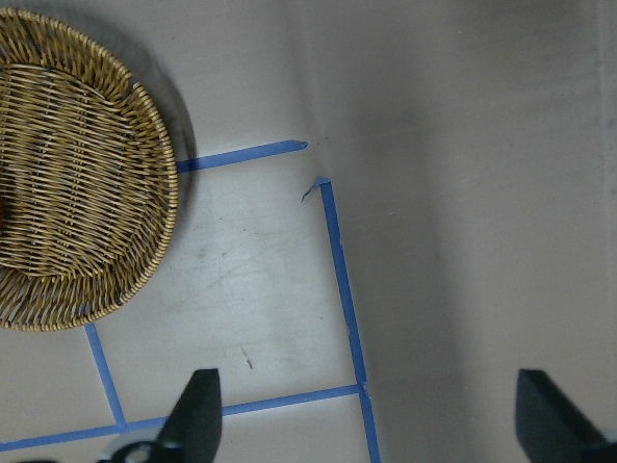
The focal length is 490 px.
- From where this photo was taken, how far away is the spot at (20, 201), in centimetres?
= 41.6
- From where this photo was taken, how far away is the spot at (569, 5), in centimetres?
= 36.4
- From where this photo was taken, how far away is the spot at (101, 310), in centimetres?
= 40.2
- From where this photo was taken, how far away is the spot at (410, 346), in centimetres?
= 45.1
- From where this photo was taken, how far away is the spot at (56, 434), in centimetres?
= 48.6
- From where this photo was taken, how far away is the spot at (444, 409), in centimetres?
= 46.9
